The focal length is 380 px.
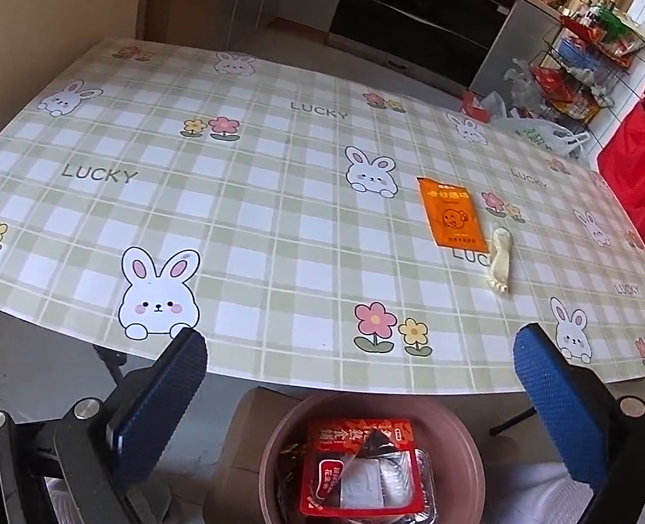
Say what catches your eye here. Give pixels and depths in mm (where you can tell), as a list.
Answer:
- red-labelled foil tray (367, 473): 405 mm
- orange packet (451, 213): 479 mm
- wrapped white plastic spoon (500, 261): 436 mm
- brown bin (469, 482): 388 mm
- cardboard box (236, 464)
- checked tablecloth (249, 191): 413 mm

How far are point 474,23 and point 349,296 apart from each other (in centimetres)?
204.7

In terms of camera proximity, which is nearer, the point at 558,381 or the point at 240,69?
the point at 558,381

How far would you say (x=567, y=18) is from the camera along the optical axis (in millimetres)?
1232

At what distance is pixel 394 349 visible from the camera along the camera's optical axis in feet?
1.116

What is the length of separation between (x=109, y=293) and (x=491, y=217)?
0.493 m

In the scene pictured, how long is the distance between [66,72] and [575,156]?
1726 mm

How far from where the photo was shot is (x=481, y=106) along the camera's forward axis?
5.156 ft

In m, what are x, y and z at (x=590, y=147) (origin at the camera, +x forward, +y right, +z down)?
(1.356, 1.206, -0.490)

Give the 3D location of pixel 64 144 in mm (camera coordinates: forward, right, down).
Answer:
(372, -321, -131)

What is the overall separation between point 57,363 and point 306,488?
2.022 feet

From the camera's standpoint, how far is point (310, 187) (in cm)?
44.5

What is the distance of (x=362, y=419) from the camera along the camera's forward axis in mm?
473

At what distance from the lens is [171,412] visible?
8.9 cm

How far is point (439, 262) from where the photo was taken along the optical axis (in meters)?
0.425

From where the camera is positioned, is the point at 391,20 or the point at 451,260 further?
the point at 391,20

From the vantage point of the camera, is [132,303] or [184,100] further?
[184,100]

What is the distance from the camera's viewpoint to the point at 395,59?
1967mm
